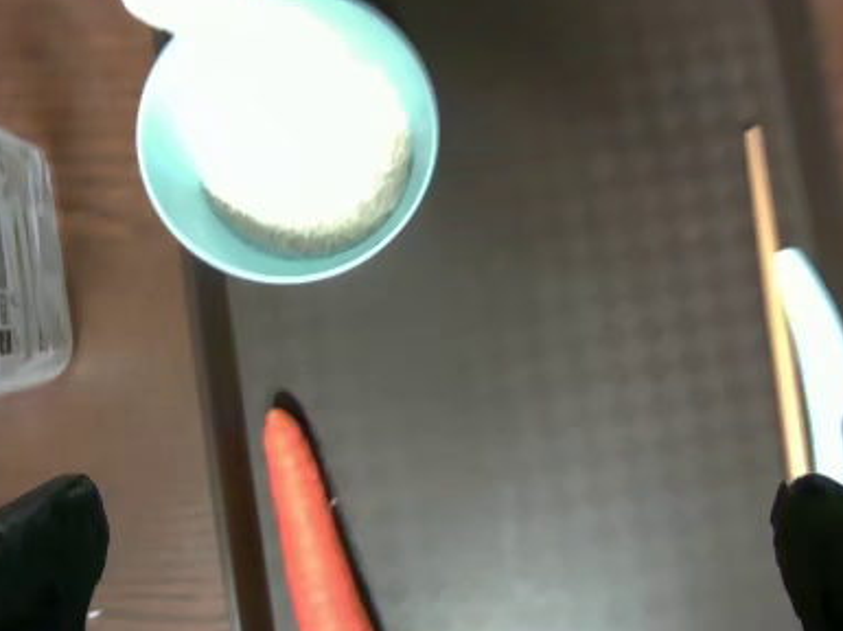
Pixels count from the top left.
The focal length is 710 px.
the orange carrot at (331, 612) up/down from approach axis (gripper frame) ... 7.4 inches down
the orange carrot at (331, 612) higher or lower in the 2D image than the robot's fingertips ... Lower
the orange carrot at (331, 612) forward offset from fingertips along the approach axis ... 5.1 inches
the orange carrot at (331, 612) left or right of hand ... Left
